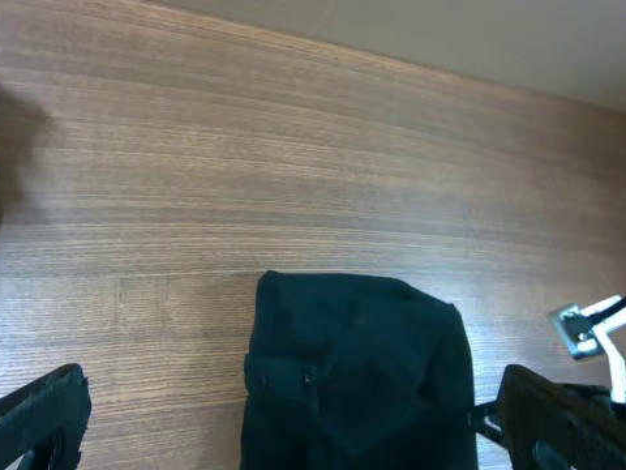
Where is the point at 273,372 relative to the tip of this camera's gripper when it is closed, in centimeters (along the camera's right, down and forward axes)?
(-2.9, 8.0, 25.5)

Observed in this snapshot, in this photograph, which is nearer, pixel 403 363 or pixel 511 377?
pixel 511 377

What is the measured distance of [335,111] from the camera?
0.472 meters

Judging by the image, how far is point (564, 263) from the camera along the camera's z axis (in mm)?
553

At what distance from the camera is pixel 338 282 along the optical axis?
15.84 inches

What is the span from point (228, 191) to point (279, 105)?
0.117 m

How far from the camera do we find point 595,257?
1.906ft

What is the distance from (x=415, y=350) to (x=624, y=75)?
1.729ft

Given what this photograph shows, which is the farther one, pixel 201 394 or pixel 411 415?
pixel 411 415

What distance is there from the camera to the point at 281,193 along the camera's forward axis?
1.357 feet

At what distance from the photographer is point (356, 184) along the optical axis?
1.490 ft

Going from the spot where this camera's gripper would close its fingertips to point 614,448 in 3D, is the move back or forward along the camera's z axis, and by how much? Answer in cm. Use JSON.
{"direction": "back", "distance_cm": 3.1}

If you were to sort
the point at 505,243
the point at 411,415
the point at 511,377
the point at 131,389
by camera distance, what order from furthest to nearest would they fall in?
the point at 505,243
the point at 411,415
the point at 131,389
the point at 511,377

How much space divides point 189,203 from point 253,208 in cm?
5.9

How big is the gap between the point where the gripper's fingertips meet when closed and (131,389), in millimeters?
267

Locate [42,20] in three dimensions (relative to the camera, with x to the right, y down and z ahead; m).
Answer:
(-0.243, -0.192, 0.367)

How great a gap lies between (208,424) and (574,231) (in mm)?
525

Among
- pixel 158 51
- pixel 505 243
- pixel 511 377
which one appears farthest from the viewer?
pixel 505 243

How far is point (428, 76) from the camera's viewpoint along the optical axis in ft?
1.814

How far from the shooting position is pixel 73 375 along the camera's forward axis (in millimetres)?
88

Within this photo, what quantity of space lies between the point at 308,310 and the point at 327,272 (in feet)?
0.160

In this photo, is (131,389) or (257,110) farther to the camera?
(257,110)

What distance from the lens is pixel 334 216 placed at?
43.1 cm

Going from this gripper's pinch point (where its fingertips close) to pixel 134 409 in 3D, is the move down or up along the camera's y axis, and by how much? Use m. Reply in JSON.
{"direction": "down", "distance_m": 0.096}

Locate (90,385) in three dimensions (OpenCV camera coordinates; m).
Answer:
(-0.163, 0.111, 0.302)

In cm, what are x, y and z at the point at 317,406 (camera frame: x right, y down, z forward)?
(0.3, 14.4, 35.4)

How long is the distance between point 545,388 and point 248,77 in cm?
42.1
